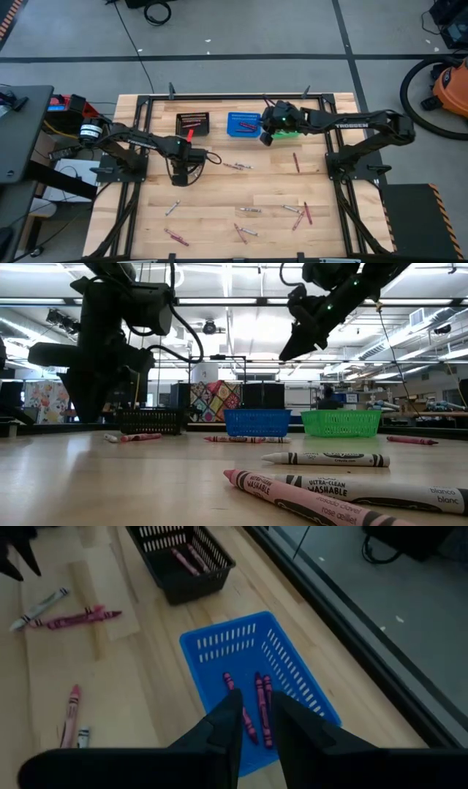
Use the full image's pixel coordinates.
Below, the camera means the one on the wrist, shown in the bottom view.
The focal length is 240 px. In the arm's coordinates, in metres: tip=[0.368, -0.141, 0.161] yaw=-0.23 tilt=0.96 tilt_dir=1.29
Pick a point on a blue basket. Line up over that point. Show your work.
Blue basket: at (293, 672)
Spot straight below the gripper: (233, 767)
Gap right in the picture ≈ 0.063 m
Gap up in the picture ≈ 0.092 m
Picture right, in the arm's axes = (cos(yaw), sin(yaw)) = (cos(-0.23), sin(-0.23)) = (0.974, -0.228)
Picture up, in the arm's axes = (-sin(yaw), cos(yaw)) = (0.228, 0.974)
Move = gap right * picture right + gap up * picture up = 0.063 * (0.974, -0.228) + 0.092 * (0.228, 0.974) = (0.082, 0.075) m
Target = tip + move = (0.368, -0.141) + (0.082, 0.075) = (0.450, -0.066) m
Distance to move = sqrt(0.082^2 + 0.075^2) = 0.111 m
Lined up already (within 0.02 m)? 0.111 >= 0.02, so no
